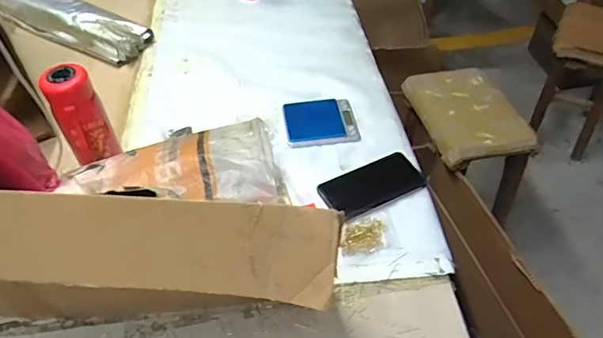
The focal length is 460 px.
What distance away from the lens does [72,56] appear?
1.027m

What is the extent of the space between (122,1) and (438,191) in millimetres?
963

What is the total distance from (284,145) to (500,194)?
2.823ft

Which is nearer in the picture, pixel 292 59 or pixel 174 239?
pixel 174 239

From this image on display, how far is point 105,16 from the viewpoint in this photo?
1031 millimetres

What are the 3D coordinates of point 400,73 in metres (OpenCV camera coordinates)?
(0.326, -0.319, 1.521)

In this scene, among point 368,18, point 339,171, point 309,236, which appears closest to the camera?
point 309,236

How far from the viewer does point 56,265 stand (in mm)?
410

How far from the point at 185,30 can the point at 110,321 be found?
2.345 ft

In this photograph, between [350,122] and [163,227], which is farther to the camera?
[350,122]

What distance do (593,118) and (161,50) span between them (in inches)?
71.48

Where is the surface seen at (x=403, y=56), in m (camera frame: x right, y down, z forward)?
(0.333, -0.366, 1.491)

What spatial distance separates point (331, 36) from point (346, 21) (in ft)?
0.251

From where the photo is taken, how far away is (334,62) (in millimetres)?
981

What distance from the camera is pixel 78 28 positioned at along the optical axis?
1.007 meters

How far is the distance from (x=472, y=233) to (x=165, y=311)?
798 millimetres

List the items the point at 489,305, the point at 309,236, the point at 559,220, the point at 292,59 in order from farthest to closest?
1. the point at 559,220
2. the point at 489,305
3. the point at 292,59
4. the point at 309,236

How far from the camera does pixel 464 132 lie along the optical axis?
117.4 cm

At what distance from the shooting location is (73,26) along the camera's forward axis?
101.3 centimetres

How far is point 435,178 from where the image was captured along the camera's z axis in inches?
48.68

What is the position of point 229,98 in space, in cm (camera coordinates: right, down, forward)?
(-14.1, -13.9, 90.1)

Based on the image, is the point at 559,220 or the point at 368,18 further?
the point at 368,18

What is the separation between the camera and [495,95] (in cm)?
125.8
